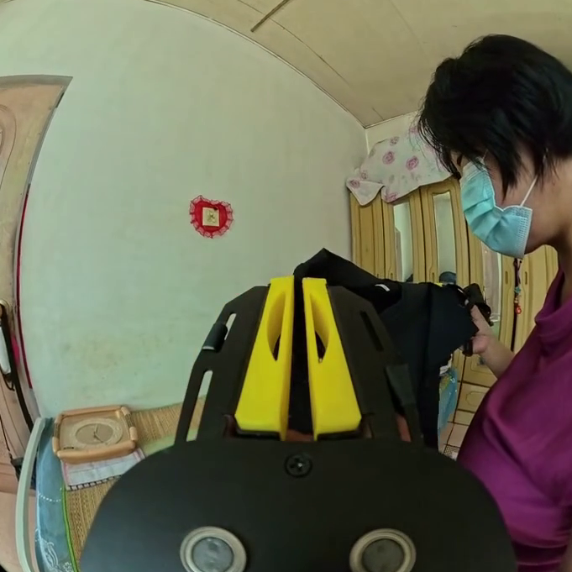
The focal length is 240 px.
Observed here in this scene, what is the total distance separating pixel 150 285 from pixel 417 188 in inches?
105.98

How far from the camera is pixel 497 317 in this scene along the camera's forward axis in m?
1.82

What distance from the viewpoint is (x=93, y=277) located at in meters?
1.20

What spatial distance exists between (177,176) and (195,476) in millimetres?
1862

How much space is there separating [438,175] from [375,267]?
125.9 centimetres

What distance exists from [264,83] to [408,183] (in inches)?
73.99

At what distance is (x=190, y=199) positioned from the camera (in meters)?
1.60

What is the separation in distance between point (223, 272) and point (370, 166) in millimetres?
2138

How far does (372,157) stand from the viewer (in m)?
2.50

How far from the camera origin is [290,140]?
86.75 inches

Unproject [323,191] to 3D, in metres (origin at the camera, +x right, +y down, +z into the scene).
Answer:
(0.424, -1.079, 2.562)

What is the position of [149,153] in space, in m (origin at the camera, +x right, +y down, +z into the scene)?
(-0.973, -0.925, 1.358)

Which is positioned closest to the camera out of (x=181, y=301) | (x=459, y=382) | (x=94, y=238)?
(x=94, y=238)

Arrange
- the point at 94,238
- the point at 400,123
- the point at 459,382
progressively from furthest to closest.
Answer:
1. the point at 400,123
2. the point at 459,382
3. the point at 94,238

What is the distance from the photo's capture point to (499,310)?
181.8 centimetres

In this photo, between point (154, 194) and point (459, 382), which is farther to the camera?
point (459, 382)

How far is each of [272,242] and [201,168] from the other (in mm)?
882

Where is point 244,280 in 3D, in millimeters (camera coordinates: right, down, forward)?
(-348, -43, 1936)

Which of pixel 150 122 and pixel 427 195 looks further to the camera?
pixel 427 195

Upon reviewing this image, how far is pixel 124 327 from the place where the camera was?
1.33m

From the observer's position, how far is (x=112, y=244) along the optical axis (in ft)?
4.15

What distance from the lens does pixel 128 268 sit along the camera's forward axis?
1345mm

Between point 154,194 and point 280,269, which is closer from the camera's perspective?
point 154,194
